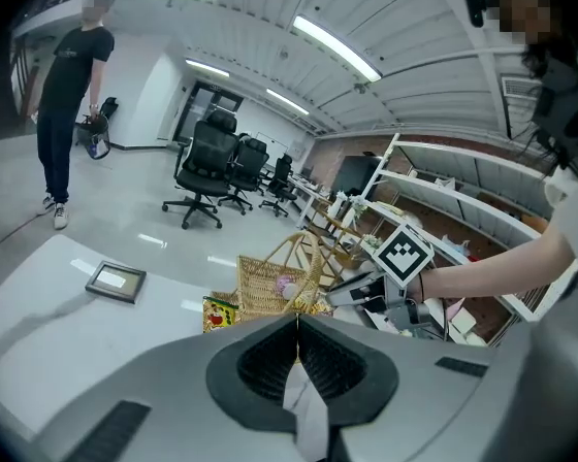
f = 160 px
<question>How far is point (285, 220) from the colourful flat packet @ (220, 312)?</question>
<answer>278 cm</answer>
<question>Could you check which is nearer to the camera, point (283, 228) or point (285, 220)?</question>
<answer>Point (283, 228)</answer>
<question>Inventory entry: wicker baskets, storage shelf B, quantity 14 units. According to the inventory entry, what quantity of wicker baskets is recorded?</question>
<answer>14 units</answer>
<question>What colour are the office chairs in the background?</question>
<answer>Black</answer>
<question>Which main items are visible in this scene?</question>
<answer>The scene includes a wicker basket, a colourful packet, a small picture frame, office chairs, white shelving and a standing person.</answer>
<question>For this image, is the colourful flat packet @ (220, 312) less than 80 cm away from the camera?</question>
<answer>Yep</answer>
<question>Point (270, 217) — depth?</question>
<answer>287 cm</answer>
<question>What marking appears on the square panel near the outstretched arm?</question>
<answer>The panel bears a black-and-white, block-patterned square marker.</answer>
